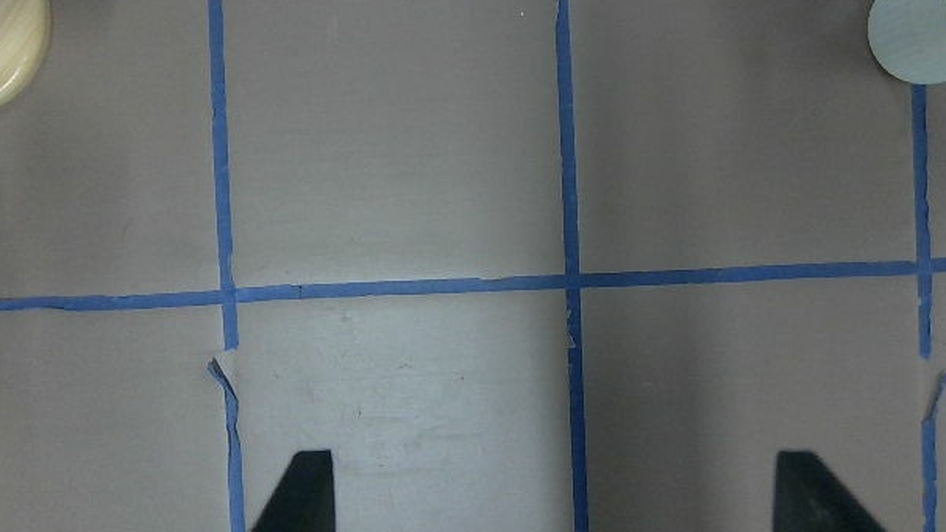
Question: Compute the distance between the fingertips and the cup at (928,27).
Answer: ~39.1 cm

